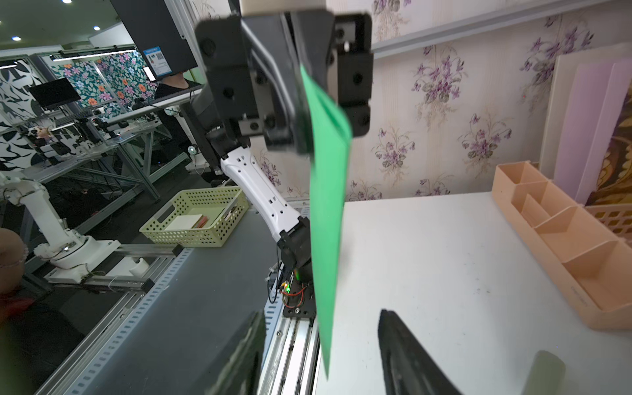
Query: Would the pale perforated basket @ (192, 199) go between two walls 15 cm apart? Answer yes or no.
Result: no
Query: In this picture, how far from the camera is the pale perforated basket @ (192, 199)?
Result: 87.4 cm
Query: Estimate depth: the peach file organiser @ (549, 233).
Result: 44.5 cm
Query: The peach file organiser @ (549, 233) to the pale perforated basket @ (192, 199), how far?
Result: 105.5 cm
